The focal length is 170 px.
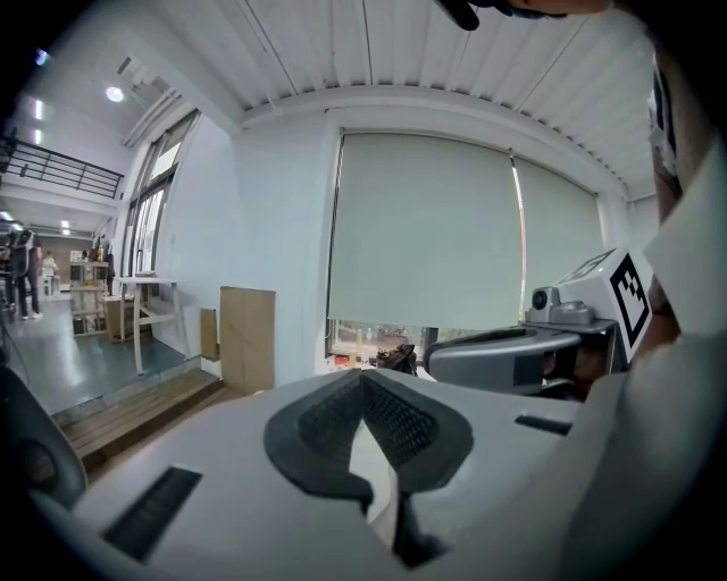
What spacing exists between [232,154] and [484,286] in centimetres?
282.8

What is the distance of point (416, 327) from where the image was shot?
1.464 meters

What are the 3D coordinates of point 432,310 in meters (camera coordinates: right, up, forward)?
(0.565, -0.174, 1.351)

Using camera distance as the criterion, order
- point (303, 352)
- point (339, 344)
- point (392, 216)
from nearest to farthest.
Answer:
point (303, 352) < point (392, 216) < point (339, 344)

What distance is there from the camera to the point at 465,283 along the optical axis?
4.346 feet

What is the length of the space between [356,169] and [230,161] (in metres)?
1.365

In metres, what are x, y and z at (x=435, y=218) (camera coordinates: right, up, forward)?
(0.609, 0.602, 1.328)

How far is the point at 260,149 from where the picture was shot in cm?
124.2

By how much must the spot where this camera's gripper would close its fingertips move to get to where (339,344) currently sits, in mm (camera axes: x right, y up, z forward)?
(-237, -462, 1435)

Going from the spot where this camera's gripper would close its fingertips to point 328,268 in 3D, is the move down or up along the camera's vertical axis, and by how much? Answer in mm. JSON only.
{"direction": "up", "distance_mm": 230}

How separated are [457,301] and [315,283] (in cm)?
114.9

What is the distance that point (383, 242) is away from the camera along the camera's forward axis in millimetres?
1367

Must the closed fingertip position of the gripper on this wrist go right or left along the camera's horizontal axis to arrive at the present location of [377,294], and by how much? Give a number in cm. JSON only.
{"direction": "right", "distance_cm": 10.6}

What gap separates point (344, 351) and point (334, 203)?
52.46 inches

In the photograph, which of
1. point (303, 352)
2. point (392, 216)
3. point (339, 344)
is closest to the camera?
point (303, 352)

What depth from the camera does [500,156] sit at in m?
1.243

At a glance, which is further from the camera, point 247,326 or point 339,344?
point 339,344

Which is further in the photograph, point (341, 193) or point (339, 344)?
point (339, 344)

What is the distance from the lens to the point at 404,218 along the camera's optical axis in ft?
4.422

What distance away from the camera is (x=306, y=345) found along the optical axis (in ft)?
3.993

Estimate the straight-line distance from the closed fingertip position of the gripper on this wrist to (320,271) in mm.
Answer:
1210

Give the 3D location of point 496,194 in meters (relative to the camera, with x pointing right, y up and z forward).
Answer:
(1.272, 0.908, 1.270)

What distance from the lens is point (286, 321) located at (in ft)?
4.071

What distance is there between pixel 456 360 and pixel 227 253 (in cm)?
178.4

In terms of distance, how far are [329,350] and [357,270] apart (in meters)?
0.766

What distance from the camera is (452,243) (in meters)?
1.324
